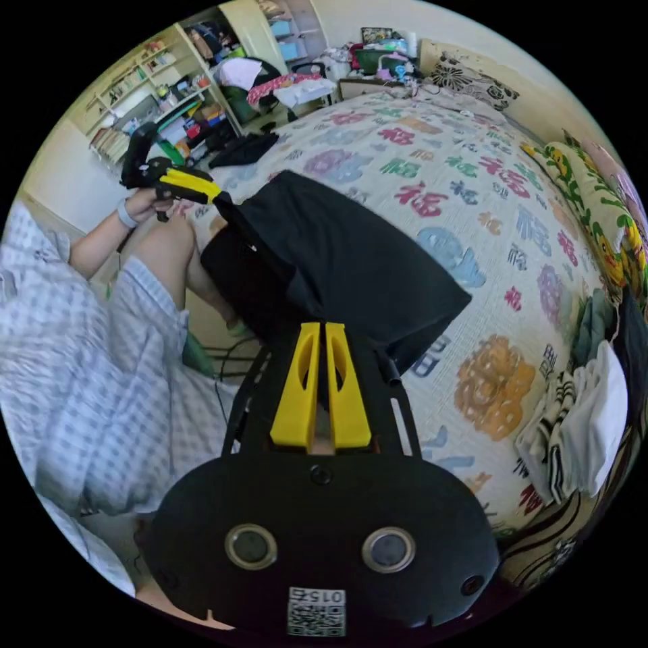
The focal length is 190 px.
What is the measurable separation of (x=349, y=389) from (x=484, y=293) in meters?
0.351

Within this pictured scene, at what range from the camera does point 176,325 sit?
32.8cm

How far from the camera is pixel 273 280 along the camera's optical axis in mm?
350

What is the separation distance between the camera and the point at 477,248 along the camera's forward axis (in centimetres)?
28.2

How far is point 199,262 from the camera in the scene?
1.510 feet

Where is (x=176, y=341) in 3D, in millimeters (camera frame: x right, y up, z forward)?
(-295, -28, 312)

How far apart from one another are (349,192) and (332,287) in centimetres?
25.0

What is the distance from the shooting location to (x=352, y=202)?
1.134 ft

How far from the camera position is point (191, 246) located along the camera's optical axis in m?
0.422

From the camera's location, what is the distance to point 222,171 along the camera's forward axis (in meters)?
0.501

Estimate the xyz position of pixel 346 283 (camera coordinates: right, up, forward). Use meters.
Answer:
(0.039, 0.073, 0.307)

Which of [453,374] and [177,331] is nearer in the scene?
[453,374]

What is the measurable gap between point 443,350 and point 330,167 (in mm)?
515

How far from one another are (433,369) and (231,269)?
445 millimetres

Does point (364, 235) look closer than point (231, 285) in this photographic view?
Yes

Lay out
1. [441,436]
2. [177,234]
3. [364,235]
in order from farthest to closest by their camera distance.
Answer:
[177,234], [364,235], [441,436]

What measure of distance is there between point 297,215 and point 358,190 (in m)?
0.157

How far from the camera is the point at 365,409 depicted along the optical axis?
0.067 metres

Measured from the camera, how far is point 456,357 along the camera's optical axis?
0.258 metres

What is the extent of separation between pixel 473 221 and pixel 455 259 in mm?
133

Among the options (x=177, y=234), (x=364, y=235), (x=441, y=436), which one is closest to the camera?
(x=441, y=436)

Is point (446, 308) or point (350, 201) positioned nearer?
point (446, 308)

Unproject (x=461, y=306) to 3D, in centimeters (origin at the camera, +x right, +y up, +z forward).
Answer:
(23.5, 3.6, 27.0)
